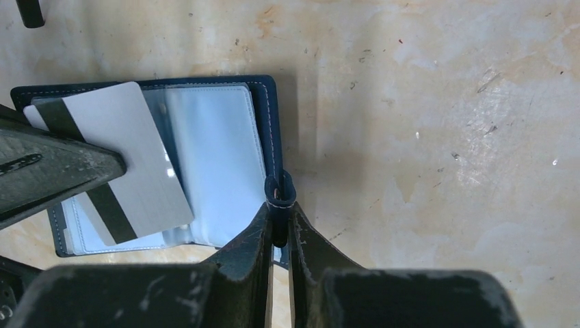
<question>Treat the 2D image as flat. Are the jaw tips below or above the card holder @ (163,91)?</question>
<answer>below</answer>
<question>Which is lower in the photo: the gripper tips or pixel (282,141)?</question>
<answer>the gripper tips</answer>
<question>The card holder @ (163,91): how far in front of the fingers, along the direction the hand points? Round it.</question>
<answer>roughly 2 inches</answer>
